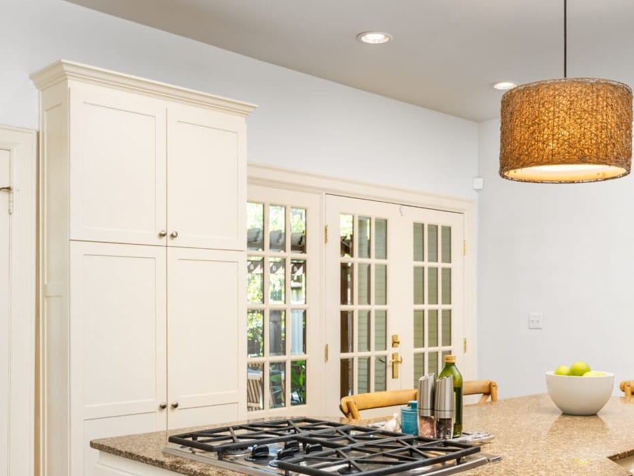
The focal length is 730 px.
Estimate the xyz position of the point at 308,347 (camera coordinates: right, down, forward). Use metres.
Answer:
(-0.05, 0.67, 4.49)

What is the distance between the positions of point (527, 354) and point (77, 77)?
3.57 m

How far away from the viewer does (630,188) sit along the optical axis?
477 centimetres

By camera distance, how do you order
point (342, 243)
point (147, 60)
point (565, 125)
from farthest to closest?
1. point (342, 243)
2. point (147, 60)
3. point (565, 125)

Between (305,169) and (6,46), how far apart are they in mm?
1727

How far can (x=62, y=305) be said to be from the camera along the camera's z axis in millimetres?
3231

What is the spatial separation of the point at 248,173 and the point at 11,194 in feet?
4.17

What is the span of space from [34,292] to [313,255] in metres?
1.71

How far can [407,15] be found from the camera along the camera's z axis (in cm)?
364

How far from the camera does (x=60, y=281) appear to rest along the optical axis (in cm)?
325

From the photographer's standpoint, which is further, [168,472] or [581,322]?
[581,322]

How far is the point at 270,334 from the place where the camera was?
14.1 feet

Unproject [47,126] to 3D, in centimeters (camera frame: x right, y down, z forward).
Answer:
(-118, -48, 345)

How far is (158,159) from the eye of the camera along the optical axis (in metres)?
3.47

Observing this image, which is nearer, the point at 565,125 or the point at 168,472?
the point at 168,472

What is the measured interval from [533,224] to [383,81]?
5.14 feet

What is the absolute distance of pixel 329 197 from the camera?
4713 millimetres

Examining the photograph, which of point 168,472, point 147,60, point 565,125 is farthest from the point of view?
point 147,60

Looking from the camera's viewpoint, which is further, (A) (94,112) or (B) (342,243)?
(B) (342,243)

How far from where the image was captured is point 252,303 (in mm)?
4235

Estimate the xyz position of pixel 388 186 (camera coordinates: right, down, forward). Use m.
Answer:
(0.49, -0.35, 5.06)

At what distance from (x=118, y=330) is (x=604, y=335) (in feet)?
10.6

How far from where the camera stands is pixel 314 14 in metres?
3.67
